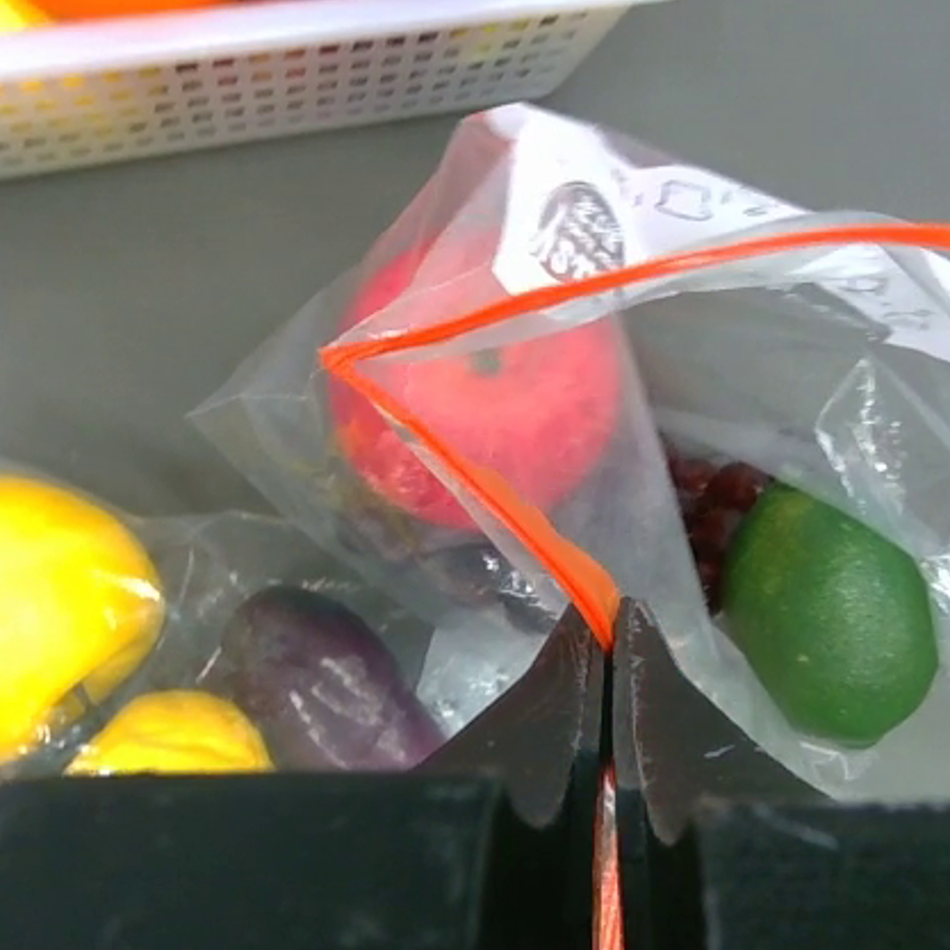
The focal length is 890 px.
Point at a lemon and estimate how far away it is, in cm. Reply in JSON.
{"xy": [12, 595], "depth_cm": 22.5}
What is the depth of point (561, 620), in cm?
13.4
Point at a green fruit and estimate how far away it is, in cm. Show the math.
Position in the image: (828, 602)
Opposite edges: (728, 558), (929, 692)
Size in the image = sqrt((929 - 728)**2 + (692 - 558)**2) = 242 px
True size ~ 7.1 cm
Distance from the camera = focal length * true size / size in the image = 890 * 7.1 / 242 = 26.1 cm
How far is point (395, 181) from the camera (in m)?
0.349
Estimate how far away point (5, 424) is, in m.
0.297
